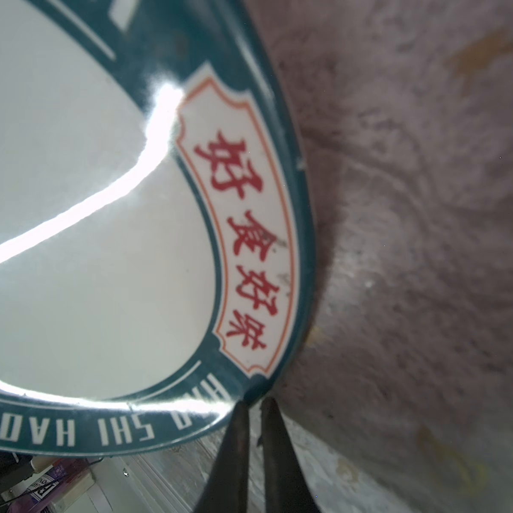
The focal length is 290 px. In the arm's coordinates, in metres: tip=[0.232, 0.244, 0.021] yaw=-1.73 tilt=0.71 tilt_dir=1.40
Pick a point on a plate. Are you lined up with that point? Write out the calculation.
Plate: pixel (76, 209)
Spot straight below the gripper: (255, 409)
Offset right in the image ≈ -0.040 m
Offset up in the image ≈ 0.064 m
Image right, in the arm's axes = (cos(yaw), sin(yaw)) = (cos(-1.73), sin(-1.73)) = (-0.159, -0.987)
Image up, in the arm's axes = (-sin(yaw), cos(yaw)) = (0.987, -0.159)
Move = offset right · image right + offset up · image up = -0.040 · (-0.159, -0.987) + 0.064 · (0.987, -0.159) = (0.070, 0.029) m
Goal = tip + move = (0.232, 0.244) + (0.070, 0.029) = (0.302, 0.273) m
Length of the move = √(0.070² + 0.029²) = 0.076 m
Lined up (within 0.02 m)? 0.076 ≥ 0.02, so no
